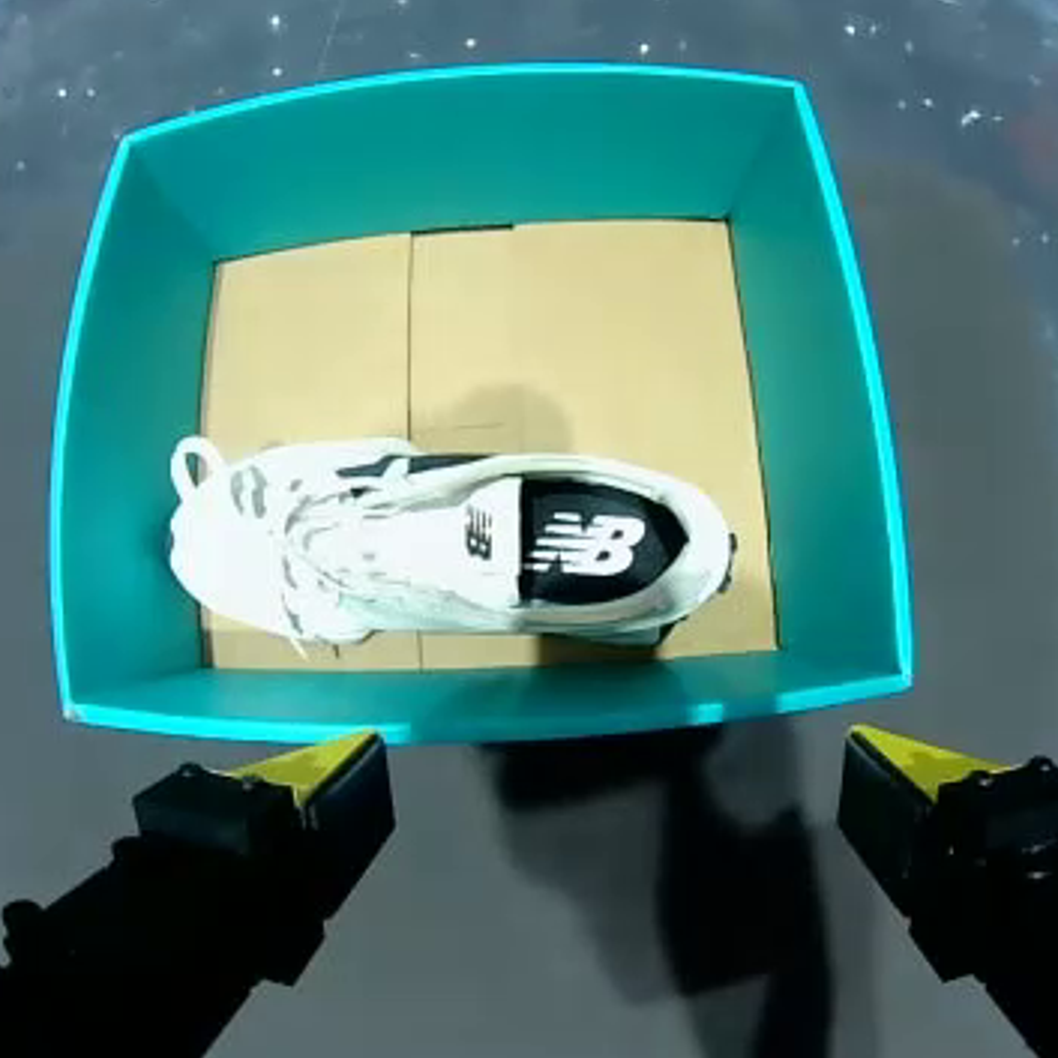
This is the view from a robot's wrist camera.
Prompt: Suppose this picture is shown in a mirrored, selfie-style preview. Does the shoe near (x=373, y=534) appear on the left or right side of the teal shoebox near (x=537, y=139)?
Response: right

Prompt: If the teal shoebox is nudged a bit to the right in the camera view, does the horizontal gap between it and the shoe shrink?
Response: no

